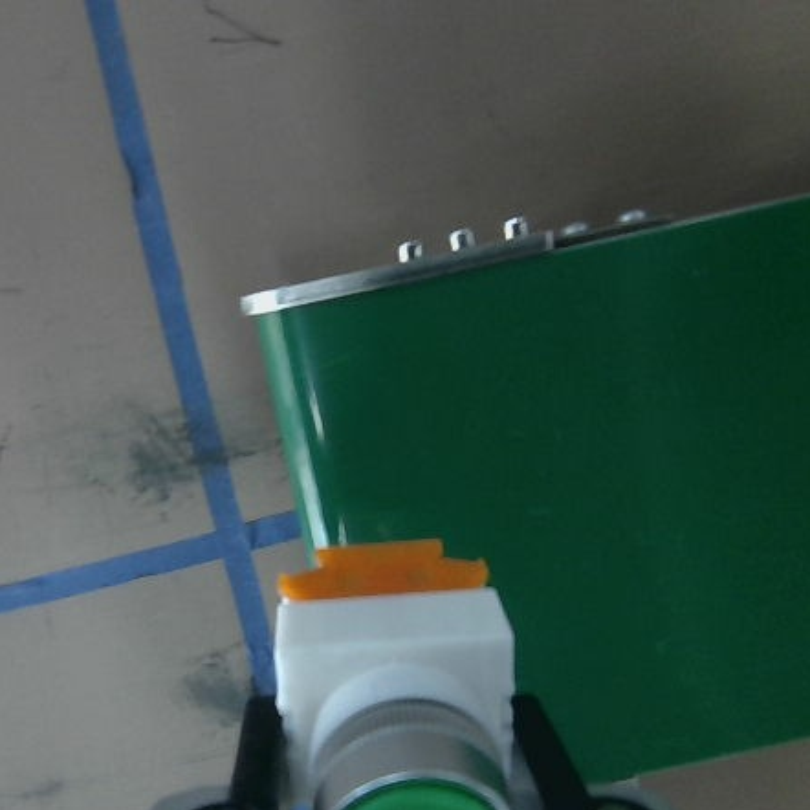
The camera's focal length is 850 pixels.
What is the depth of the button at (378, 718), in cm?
13.2
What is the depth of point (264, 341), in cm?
22.6
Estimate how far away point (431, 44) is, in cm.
27.9
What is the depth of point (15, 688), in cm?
30.9
